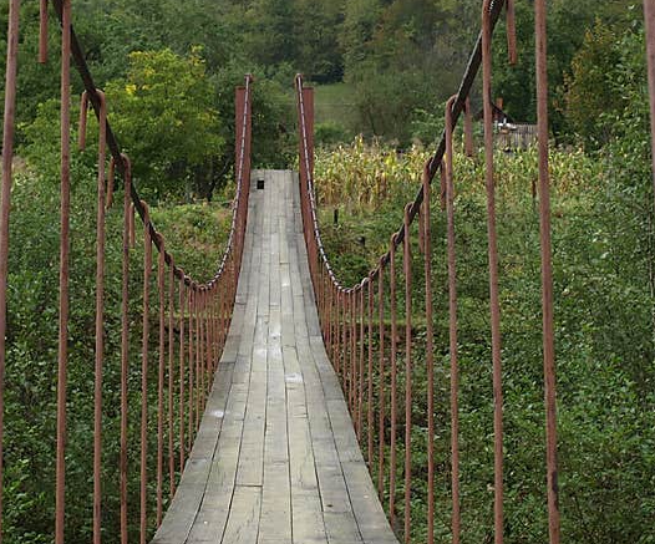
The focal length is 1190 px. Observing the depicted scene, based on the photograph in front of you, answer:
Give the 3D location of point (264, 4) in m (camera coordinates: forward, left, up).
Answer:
(43.29, 2.30, 9.79)

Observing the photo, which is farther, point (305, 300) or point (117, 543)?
point (305, 300)

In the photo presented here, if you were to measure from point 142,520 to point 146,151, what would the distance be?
14.6 metres

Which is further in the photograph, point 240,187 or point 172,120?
point 172,120

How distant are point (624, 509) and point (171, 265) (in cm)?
205

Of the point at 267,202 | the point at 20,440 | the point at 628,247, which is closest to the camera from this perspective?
the point at 20,440

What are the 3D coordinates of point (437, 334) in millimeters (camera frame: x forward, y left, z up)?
(10268, -942, -532)

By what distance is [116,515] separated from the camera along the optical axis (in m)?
6.70

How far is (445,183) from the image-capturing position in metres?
2.41

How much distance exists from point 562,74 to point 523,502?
19.3m

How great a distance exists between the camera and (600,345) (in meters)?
7.15

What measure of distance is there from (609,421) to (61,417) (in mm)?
3547

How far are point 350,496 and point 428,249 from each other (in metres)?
1.50

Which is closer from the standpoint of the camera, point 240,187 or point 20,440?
point 20,440

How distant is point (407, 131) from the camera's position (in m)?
25.8

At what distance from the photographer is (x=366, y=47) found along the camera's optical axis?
38.7m

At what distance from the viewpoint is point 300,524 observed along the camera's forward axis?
12.2ft

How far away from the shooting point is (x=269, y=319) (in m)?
9.19

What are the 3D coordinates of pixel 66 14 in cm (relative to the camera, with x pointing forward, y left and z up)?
(192, 43, 42)

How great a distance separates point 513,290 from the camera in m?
9.35

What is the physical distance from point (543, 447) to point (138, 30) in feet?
73.1

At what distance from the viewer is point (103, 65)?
25276mm

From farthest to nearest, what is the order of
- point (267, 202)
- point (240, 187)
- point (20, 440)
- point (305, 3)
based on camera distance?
1. point (305, 3)
2. point (267, 202)
3. point (240, 187)
4. point (20, 440)
